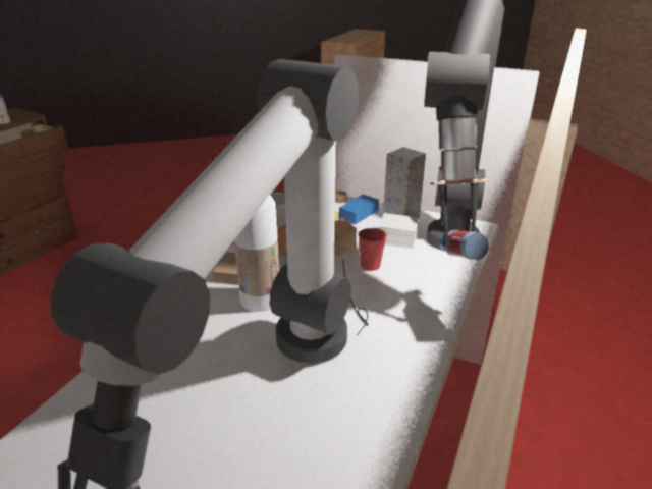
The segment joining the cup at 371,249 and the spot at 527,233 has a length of 0.84m.
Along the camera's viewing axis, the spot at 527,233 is 0.37m out.
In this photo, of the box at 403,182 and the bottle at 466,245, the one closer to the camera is the bottle.
